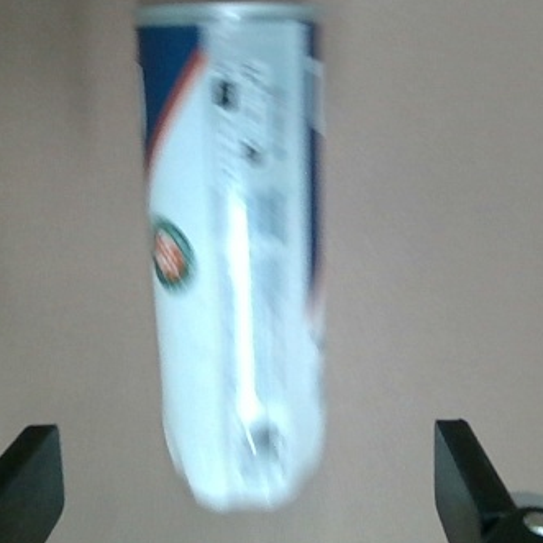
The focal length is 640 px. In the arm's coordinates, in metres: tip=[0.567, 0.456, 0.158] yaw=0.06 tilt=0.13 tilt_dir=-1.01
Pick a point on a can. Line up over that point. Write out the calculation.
Can: pixel (235, 246)
Spot straight below the gripper: (246, 309)
Offset right in the picture ≈ -0.002 m
Offset up in the picture ≈ 0.025 m
Picture right, in the arm's axes = (cos(yaw), sin(yaw)) = (cos(0.06), sin(0.06)) = (0.998, 0.060)
Picture up, in the arm's axes = (-sin(yaw), cos(yaw)) = (-0.060, 0.998)
Move = offset right * picture right + offset up * picture up = -0.002 * (0.998, 0.060) + 0.025 * (-0.060, 0.998) = (-0.003, 0.025) m
New position = tip + move = (0.567, 0.456) + (-0.003, 0.025) = (0.564, 0.481) m
Distance to move = sqrt((-0.003)^2 + 0.025^2) = 0.025 m
Lined up already (within 0.02 m)? 0.025 >= 0.02, so no
